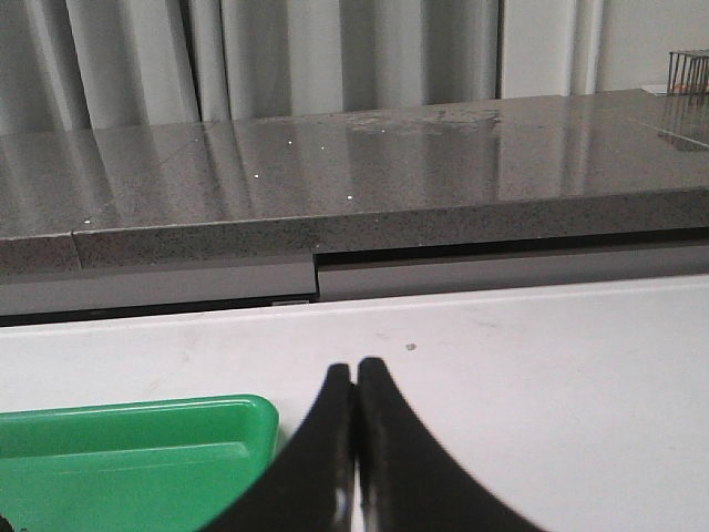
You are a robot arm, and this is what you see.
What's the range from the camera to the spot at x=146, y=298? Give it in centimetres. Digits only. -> 56.6
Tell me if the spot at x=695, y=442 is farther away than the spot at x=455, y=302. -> no
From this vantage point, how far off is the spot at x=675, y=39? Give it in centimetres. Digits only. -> 107.4
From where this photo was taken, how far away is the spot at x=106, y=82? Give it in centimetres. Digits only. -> 110.0
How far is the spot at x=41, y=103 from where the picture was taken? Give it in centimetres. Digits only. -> 112.5
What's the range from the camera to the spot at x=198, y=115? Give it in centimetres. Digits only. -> 112.5
